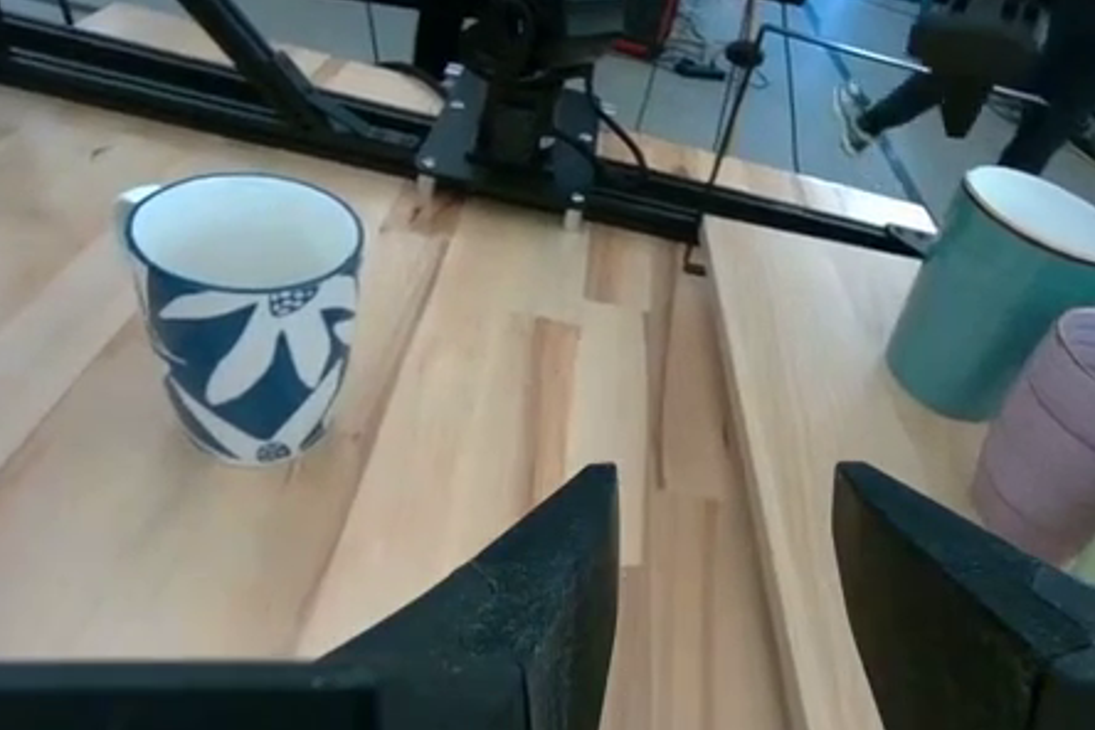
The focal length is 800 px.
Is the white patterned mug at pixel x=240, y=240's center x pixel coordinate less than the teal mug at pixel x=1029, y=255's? yes
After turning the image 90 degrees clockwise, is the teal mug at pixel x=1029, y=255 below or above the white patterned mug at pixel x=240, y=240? below
